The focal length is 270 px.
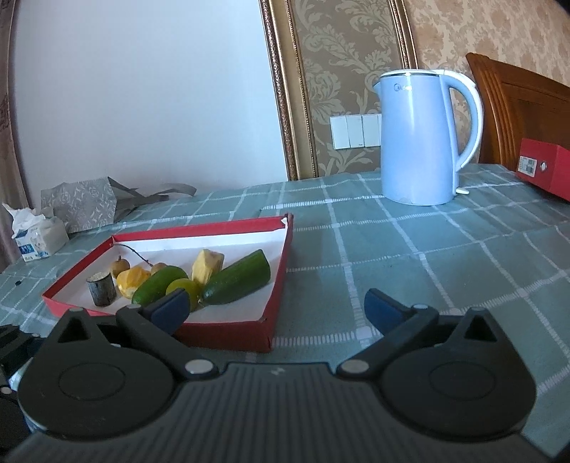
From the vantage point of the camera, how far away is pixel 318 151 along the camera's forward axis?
0.69m

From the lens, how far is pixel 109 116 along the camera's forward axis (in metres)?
0.74

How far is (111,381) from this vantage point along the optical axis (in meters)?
0.04

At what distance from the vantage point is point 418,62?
1.880ft

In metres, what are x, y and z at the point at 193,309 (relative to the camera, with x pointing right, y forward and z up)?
(-0.084, 0.247, -0.082)

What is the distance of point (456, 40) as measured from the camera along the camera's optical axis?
54.5 centimetres

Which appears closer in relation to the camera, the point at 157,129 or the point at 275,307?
the point at 275,307

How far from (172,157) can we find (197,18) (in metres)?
0.47

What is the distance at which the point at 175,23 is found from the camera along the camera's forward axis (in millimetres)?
616

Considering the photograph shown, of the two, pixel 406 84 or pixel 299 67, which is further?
pixel 299 67

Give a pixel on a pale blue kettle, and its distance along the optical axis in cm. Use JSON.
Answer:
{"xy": [420, 139], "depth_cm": 37.6}

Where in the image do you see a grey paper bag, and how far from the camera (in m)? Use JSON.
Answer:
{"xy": [82, 203], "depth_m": 0.538}

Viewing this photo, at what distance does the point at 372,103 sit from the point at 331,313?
60.7 cm

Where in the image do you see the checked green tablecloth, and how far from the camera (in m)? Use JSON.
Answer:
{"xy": [428, 249], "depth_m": 0.284}

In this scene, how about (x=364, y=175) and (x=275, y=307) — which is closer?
(x=275, y=307)

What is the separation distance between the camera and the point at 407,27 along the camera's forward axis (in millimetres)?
519

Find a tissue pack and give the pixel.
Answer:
(39, 235)

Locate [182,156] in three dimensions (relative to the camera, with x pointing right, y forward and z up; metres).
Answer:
(-0.306, 0.795, 0.228)

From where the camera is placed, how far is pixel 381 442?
3.3 cm

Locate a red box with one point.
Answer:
[545, 169]

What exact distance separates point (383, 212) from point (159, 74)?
30.53 inches

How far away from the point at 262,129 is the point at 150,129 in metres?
0.38
